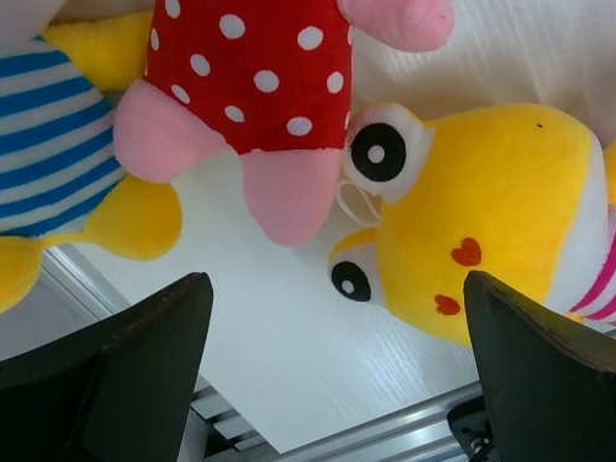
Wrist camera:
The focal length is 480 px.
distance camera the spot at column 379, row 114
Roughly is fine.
Depth: 7 inches.
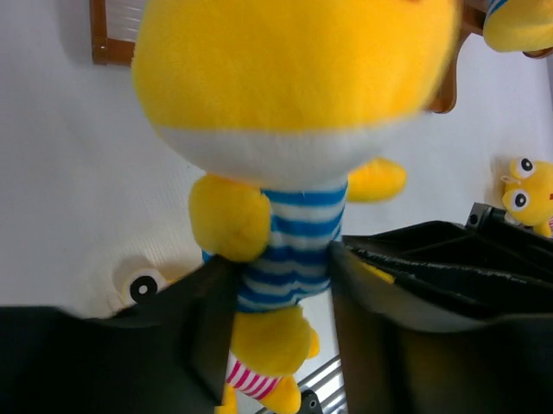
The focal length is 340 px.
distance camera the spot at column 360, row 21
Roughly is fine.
Depth: 4 inches.
